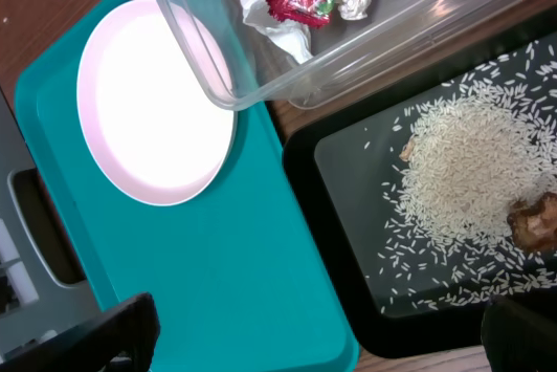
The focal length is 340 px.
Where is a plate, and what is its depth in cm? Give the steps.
Pixel: (154, 105)
Edge pixels: (92, 33), (201, 190)
Apparent size = √((201 − 92)² + (190 − 33)²) = 191 px
Physical size ≈ 18.3 cm
Depth = focal length × physical size ÷ apparent size = 340 × 18.3 ÷ 191 = 32.6 cm
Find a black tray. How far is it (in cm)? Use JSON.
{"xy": [329, 201], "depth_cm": 29.2}
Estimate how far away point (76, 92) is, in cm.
34.0
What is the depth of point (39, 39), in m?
0.383
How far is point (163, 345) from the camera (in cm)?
39.9
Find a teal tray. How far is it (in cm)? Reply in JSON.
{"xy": [227, 274], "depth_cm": 34.5}
